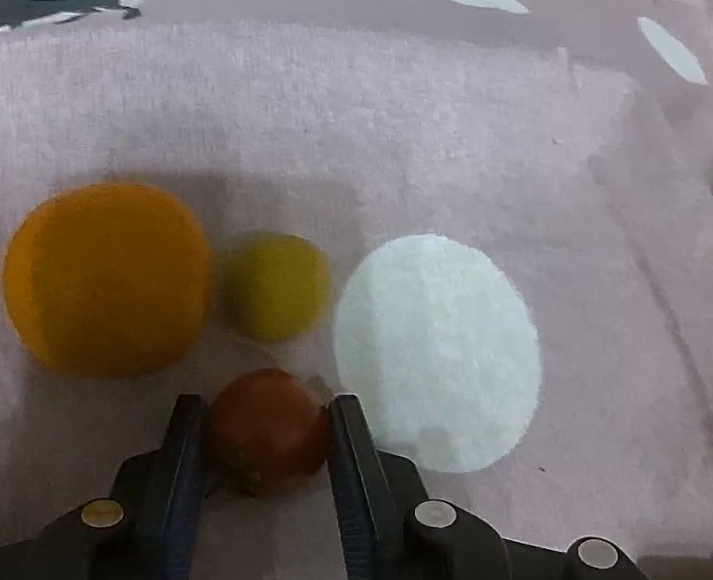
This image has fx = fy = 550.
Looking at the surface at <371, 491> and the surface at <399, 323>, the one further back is the surface at <399, 323>.
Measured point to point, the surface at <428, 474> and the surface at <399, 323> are 1.7 inches apart.
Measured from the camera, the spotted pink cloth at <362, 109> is 6.5 inches away.
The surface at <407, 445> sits 5.5 inches from the camera.
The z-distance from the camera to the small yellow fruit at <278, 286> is 5.0 inches.
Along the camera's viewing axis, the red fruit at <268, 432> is 4.3 inches out.
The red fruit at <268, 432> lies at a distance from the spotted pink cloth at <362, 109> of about 4.1 inches.
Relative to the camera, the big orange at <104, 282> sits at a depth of 3.6 inches.
